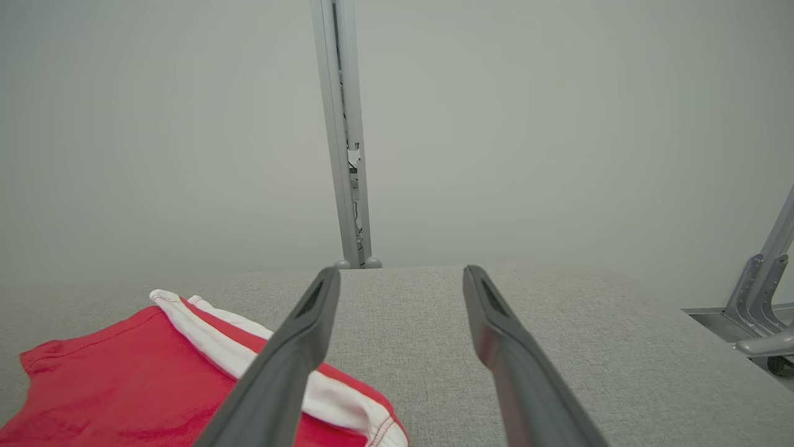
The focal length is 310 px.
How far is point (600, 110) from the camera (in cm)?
59.6
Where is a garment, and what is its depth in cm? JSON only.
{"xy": [137, 379], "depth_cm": 23.0}
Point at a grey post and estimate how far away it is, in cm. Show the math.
Position in the image: (343, 130)
Endpoints: (327, 135), (363, 132)
Span in pixels = sqrt((363 - 327)**2 + (135 - 132)**2) = 36 px
Actual span ~ 7.1 cm
Distance = focal length * actual span / span in pixels = 310 * 7.1 / 36 = 61.1 cm
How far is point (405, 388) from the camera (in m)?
0.23
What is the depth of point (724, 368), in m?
0.24
